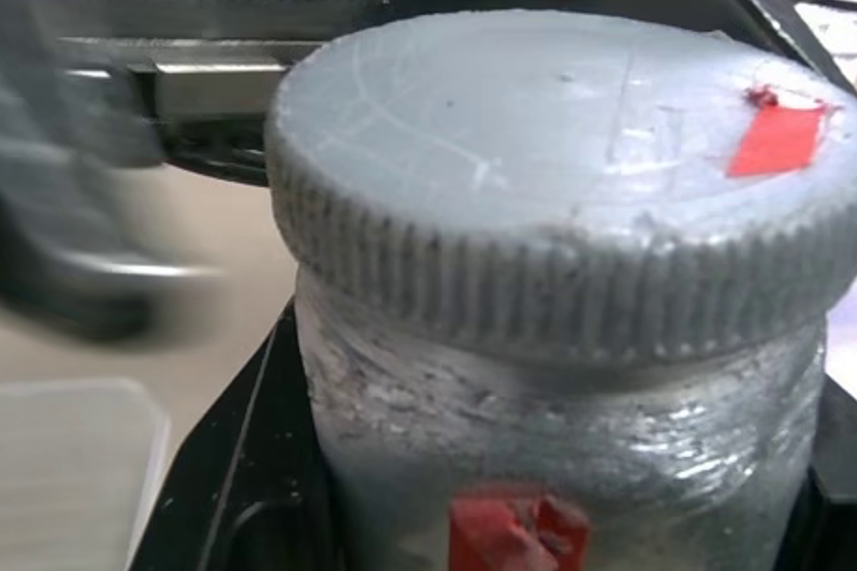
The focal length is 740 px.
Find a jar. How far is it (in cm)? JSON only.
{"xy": [560, 360], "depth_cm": 5.1}
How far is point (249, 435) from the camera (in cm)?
6.4
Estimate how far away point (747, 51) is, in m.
0.066
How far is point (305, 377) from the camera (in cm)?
7.0
